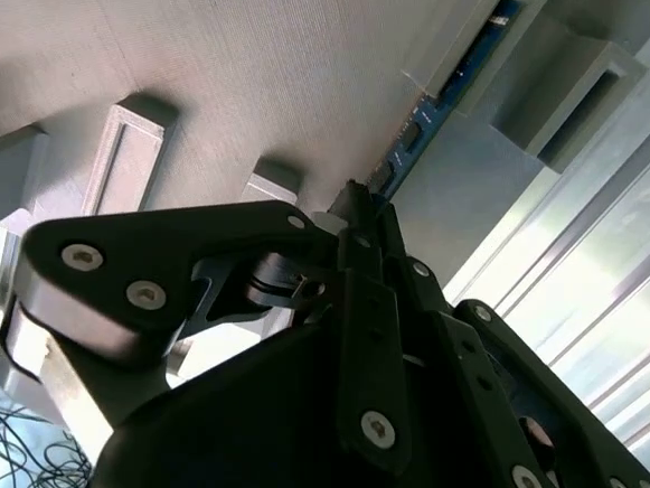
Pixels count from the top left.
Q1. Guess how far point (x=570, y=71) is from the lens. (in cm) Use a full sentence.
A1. Point (x=570, y=71) sits 12.6 centimetres from the camera.

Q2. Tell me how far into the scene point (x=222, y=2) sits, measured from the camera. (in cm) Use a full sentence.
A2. From the lens, point (x=222, y=2) is about 13.2 centimetres away.

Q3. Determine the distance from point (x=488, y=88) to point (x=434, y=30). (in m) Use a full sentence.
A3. Between point (x=488, y=88) and point (x=434, y=30), the distance is 0.026 metres.

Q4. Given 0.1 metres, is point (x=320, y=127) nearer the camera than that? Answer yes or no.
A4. no

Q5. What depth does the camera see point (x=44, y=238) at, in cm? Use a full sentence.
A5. The distance from the camera to point (x=44, y=238) is 7.8 centimetres.

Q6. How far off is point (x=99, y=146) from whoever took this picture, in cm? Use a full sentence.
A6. Measured from the camera, point (x=99, y=146) is 15.5 centimetres away.

